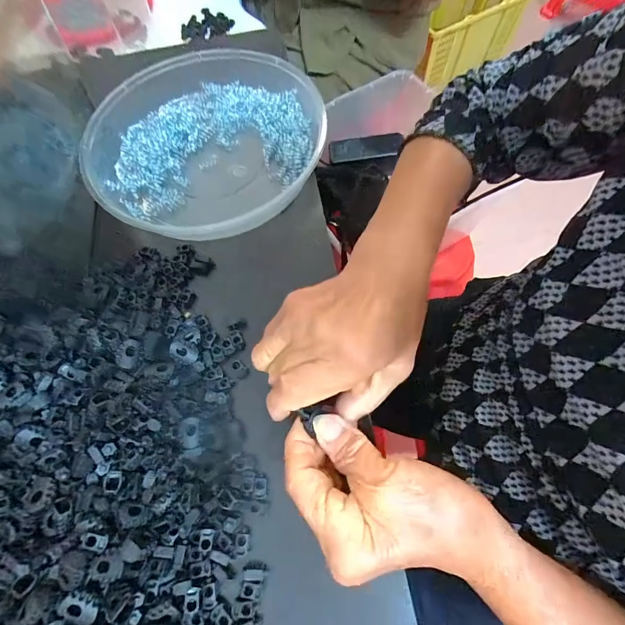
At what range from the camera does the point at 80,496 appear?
0.754ft

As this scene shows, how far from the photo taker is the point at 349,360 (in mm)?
184

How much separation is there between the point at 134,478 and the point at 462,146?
1.095ft

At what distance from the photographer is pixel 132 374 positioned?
259 millimetres

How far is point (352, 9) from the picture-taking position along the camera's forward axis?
667mm

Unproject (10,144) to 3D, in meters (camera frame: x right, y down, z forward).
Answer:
(-0.274, -0.153, 0.318)

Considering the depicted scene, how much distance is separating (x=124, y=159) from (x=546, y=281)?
0.400m

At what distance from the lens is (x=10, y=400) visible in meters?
0.255

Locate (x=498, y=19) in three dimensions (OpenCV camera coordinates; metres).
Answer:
(0.698, -1.099, 1.314)

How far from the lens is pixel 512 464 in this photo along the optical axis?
0.873 feet

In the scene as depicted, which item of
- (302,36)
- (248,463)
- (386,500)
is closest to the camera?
(386,500)

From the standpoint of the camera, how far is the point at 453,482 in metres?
0.179

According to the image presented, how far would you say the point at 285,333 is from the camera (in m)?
0.208

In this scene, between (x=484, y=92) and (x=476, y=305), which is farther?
(x=476, y=305)

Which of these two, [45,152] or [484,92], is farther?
[45,152]

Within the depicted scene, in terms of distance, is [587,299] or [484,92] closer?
[587,299]

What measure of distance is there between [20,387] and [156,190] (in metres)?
0.208

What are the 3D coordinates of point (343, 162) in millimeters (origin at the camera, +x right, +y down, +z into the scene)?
(53, -260, 607)

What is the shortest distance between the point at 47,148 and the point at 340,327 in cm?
34.6

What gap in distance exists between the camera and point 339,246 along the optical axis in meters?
0.471

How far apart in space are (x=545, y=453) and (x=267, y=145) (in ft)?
1.181

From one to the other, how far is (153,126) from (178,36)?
0.389m

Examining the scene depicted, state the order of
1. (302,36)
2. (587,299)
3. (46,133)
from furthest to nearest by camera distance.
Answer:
(302,36) → (46,133) → (587,299)
